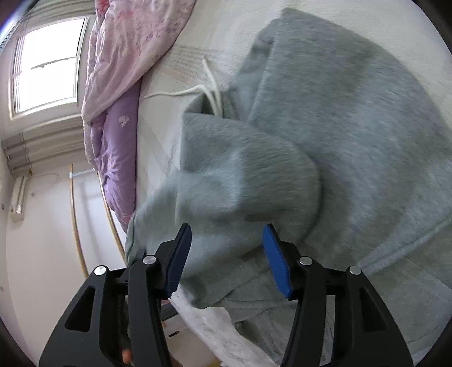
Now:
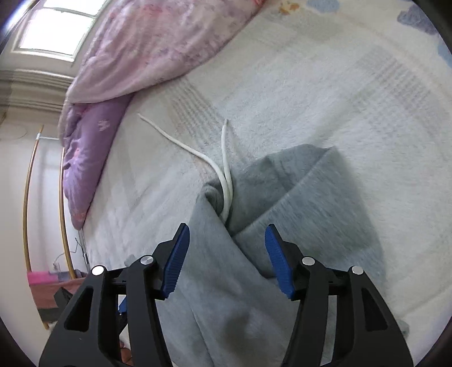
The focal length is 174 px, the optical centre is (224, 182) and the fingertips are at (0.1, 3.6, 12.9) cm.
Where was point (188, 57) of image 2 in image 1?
[170, 28]
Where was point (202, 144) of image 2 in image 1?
[205, 76]
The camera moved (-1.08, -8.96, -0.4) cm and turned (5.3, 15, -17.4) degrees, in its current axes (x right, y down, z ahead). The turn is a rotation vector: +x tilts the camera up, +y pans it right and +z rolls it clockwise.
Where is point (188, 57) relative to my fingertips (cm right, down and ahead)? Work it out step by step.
Same point in image 1: (170, 28)
Lens distortion: too large to triangulate
Depth ≈ 22.2 cm
Right of the camera ≈ -5.8 cm
Down from the camera ≈ -20.2 cm
Offset = (right, down, depth) - fingertips = (-5.8, -20.2, 22.2) - (0.1, 3.6, 12.9) = (-5.9, -23.8, 9.3) cm
Would closing now pinch that exact spot? no
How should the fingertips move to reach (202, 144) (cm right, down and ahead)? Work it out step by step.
Same point in image 1: (205, 76)
Lens distortion: too large to triangulate
Depth ≈ 21.7 cm
Right of the camera ≈ -2.8 cm
Down from the camera ≈ -4.9 cm
Offset = (right, down, depth) - fingertips = (-2.8, -4.9, 21.7) - (0.1, 3.6, 12.9) = (-2.9, -8.5, 8.8) cm
Would closing now pinch that exact spot? no
